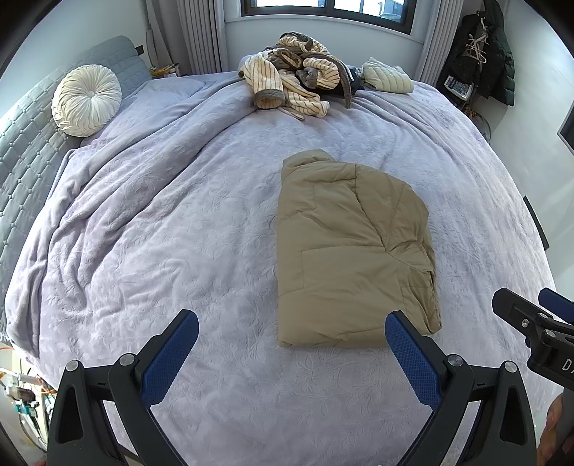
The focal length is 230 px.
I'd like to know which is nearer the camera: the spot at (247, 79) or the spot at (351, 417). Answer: The spot at (351, 417)
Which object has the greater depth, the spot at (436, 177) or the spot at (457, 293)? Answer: The spot at (436, 177)
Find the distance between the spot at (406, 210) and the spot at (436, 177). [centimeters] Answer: 37.5 cm
